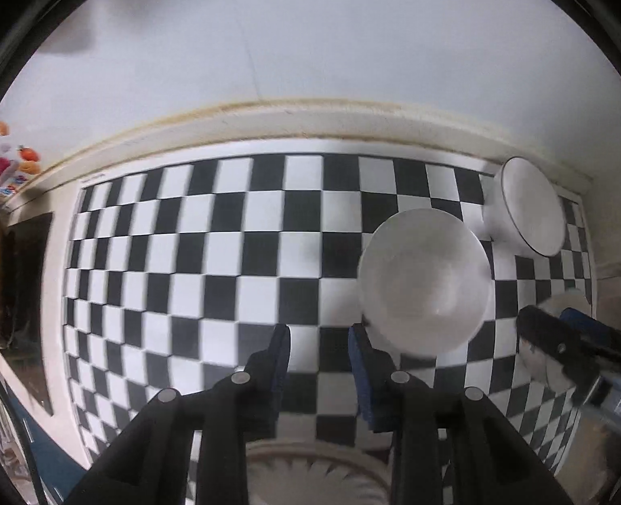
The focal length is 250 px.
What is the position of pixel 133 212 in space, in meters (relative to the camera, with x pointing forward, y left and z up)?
(0.275, 0.243, 0.058)

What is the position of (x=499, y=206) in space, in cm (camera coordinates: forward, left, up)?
(21.4, -20.9, 5.4)

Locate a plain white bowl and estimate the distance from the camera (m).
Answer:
(424,282), 0.234 m

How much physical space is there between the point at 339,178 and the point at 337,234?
67 millimetres

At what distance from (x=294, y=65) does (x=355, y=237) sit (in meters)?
0.19

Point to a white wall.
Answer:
(315,51)

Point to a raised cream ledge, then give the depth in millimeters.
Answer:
(275, 116), 263 millimeters

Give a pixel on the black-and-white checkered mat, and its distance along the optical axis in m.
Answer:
(194, 274), 0.252 m

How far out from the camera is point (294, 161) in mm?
277

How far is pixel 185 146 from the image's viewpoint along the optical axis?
0.29 metres

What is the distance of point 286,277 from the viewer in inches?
9.74

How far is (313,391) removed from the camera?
0.724 ft

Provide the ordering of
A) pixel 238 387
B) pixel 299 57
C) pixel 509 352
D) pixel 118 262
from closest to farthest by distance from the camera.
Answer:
pixel 238 387 → pixel 299 57 → pixel 509 352 → pixel 118 262

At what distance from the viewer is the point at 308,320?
23.7 centimetres

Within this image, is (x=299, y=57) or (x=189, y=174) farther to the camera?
(x=189, y=174)

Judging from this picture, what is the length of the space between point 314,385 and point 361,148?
0.893ft

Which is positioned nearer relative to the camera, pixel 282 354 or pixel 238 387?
pixel 238 387

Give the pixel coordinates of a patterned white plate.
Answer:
(315,476)

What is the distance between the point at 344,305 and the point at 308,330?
0.141ft

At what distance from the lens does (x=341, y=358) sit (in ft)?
0.75

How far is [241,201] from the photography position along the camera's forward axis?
0.881 ft

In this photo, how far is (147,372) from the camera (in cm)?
22.8
